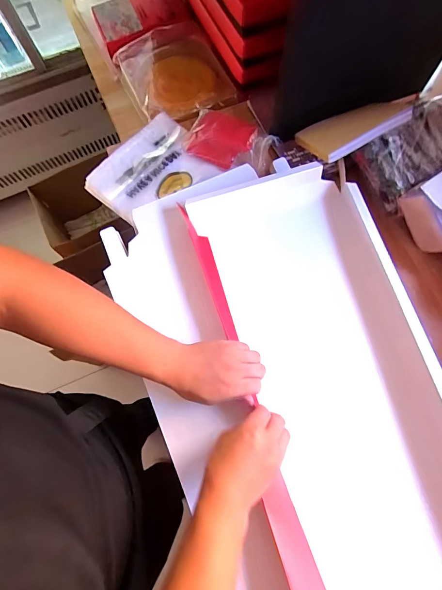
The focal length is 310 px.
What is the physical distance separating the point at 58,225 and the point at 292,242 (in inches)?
42.59

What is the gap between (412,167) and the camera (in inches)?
19.06

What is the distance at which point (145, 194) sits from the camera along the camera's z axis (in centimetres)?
55.1

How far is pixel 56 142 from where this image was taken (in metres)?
1.237

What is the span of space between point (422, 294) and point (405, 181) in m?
0.182

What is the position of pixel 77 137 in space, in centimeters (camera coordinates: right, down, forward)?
(-57.7, -63.3, 125.5)

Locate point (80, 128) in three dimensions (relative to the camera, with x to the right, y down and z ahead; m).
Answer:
(-0.554, -0.653, 1.230)

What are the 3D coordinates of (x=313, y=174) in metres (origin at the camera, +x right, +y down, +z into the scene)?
(0.141, -0.184, 0.479)

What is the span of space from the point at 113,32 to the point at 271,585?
102.4cm

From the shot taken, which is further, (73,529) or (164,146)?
(164,146)

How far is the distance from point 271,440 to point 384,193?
0.403 metres

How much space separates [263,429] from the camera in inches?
13.53

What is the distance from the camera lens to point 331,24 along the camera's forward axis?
0.402 metres

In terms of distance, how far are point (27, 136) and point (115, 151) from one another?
88.2 centimetres

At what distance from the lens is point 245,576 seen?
41.5cm

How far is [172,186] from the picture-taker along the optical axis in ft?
1.809

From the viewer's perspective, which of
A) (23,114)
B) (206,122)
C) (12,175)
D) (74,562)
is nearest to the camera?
(74,562)

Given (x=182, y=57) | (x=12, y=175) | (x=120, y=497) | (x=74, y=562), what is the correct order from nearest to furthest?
1. (x=74, y=562)
2. (x=120, y=497)
3. (x=182, y=57)
4. (x=12, y=175)

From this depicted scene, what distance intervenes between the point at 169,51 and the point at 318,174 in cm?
43.3

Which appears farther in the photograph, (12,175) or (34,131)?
(12,175)

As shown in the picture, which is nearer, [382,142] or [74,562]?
[74,562]

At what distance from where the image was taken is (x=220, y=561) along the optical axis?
0.268 metres

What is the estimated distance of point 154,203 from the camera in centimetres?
50.8
